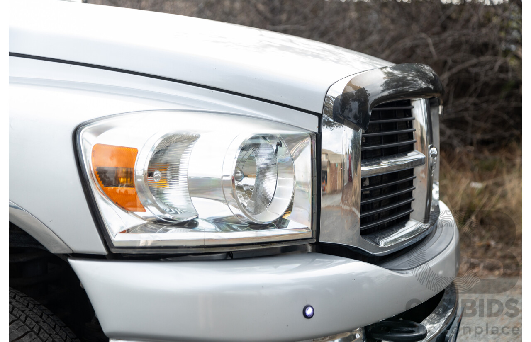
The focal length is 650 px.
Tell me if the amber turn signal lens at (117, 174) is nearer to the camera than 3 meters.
yes
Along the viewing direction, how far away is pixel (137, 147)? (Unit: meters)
about 1.347 meters
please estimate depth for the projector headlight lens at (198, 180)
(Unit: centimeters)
about 134.9 centimeters
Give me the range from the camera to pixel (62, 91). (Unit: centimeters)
about 138.1 centimeters
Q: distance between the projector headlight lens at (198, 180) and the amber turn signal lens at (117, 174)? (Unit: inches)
about 6.7 inches
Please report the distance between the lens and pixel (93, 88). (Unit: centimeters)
about 139.7 centimeters
